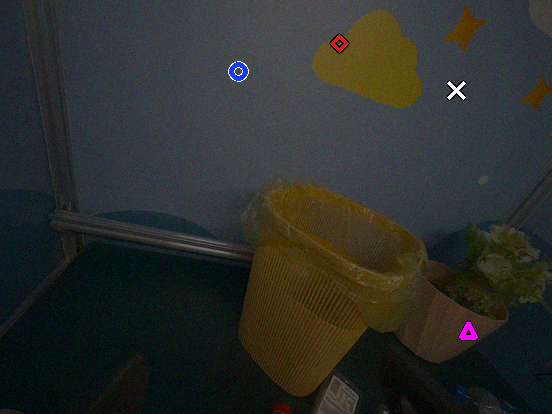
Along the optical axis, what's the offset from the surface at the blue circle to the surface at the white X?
9.1 cm
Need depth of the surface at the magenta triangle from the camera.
51.1 cm
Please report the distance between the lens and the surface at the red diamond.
47.7 cm
